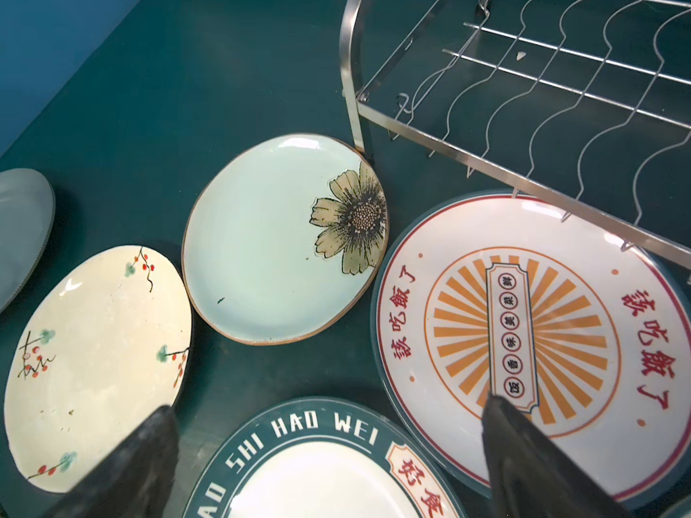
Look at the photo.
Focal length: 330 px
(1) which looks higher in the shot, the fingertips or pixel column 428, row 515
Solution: In the shot, the fingertips appear higher than pixel column 428, row 515.
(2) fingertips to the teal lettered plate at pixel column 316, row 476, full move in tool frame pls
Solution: In the end effector's own frame, reaching the teal lettered plate at pixel column 316, row 476 takes a move of 0.1 cm left, 16.0 cm down and 7.2 cm forward.
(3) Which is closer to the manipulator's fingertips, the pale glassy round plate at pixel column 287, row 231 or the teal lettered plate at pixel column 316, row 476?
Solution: The fingertips lie closer to one of the pale glassy round plate at pixel column 287, row 231 and the teal lettered plate at pixel column 316, row 476: the teal lettered plate.
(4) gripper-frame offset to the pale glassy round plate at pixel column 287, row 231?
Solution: In gripper coordinates, the offset from the fingertips to the pale glassy round plate at pixel column 287, row 231 is 2.9 cm left, 5.5 cm down and 22.3 cm forward.
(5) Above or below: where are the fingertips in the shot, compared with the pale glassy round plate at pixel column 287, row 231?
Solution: In the shot, the fingertips are below the pale glassy round plate at pixel column 287, row 231.
